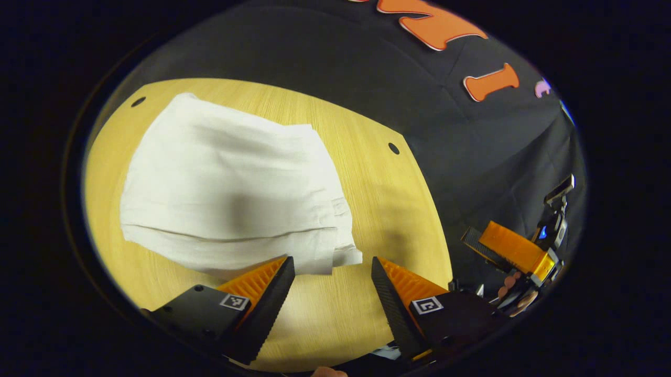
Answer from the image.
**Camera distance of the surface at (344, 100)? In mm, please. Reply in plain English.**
The surface at (344, 100) is at a depth of 417 mm.

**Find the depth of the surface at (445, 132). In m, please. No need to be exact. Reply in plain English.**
In this image, the depth of the surface at (445, 132) is roughly 0.51 m.

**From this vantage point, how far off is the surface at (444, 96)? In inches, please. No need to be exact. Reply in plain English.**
The surface at (444, 96) has a depth from the camera of 15 in.

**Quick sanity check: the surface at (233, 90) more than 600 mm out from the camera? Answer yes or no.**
no

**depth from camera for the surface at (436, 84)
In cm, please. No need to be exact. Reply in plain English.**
From the viewpoint of this photo, the surface at (436, 84) is 32 cm away.

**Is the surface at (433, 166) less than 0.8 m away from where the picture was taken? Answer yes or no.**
yes

